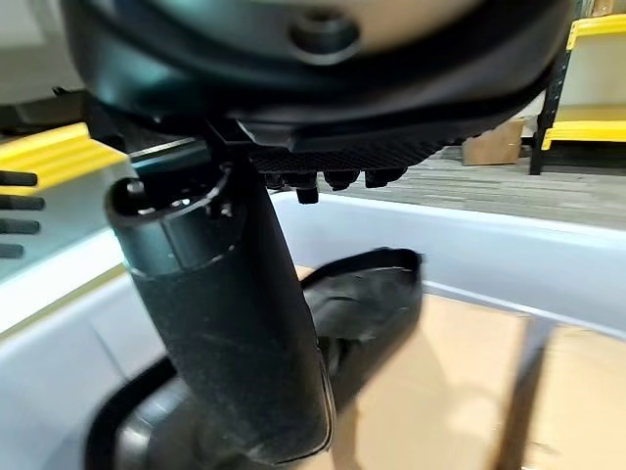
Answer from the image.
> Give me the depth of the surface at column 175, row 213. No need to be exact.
62 mm
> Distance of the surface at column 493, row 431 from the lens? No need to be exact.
201 mm
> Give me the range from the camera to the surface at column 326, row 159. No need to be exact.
65 mm
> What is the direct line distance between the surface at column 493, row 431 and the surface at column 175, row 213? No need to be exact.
245 mm
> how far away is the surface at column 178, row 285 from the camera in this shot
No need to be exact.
69 mm
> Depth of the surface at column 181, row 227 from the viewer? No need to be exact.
64 mm
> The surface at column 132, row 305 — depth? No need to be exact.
282 mm
